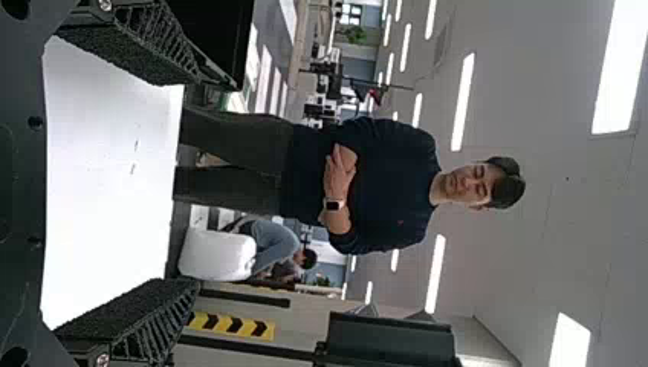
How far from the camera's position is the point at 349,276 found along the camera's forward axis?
38.250 feet

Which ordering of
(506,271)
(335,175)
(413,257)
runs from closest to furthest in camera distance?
(335,175), (506,271), (413,257)

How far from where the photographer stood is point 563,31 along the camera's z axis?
2.640 metres

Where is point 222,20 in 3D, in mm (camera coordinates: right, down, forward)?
(-156, -247, 504)

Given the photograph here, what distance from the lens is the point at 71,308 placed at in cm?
41.6

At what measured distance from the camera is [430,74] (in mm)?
6355

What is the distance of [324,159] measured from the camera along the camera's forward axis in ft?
3.771

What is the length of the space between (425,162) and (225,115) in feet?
2.427

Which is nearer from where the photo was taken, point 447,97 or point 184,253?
point 184,253

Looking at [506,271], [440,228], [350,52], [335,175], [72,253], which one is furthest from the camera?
[350,52]

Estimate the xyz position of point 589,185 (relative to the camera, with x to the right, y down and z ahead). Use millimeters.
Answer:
(1714, 24, 2124)

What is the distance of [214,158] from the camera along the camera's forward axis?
283.9 centimetres

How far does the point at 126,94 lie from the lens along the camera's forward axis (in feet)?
1.526

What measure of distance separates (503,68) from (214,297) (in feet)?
11.892

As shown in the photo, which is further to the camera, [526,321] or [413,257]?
[413,257]

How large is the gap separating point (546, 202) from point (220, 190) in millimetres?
2464

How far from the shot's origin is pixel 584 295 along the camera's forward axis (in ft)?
6.662

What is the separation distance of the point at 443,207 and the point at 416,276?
55.45 inches

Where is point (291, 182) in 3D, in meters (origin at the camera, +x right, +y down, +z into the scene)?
(-0.114, 0.002, 1.152)

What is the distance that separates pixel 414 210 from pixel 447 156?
395.0 centimetres

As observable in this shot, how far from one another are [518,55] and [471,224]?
1819 mm

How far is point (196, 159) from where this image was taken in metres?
2.646

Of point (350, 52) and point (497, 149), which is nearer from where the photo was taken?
point (497, 149)
